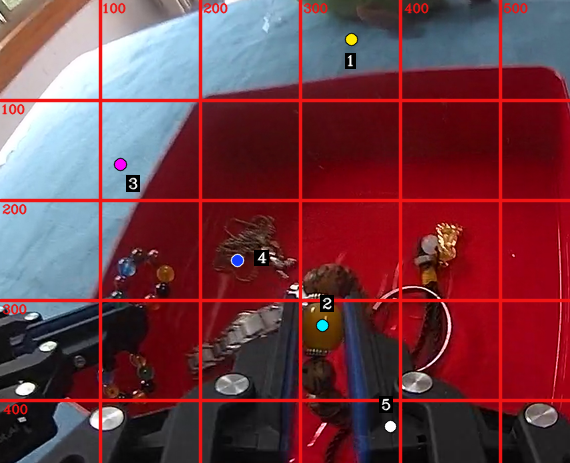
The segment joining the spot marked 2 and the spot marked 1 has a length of 34.9 cm.
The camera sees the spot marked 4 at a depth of 27.9 cm.
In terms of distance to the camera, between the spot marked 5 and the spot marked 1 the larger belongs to the spot marked 1.
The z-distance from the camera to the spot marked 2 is 11.0 cm.
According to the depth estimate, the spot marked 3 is 42.6 cm from the camera.
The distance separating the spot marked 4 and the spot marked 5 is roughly 21.6 cm.
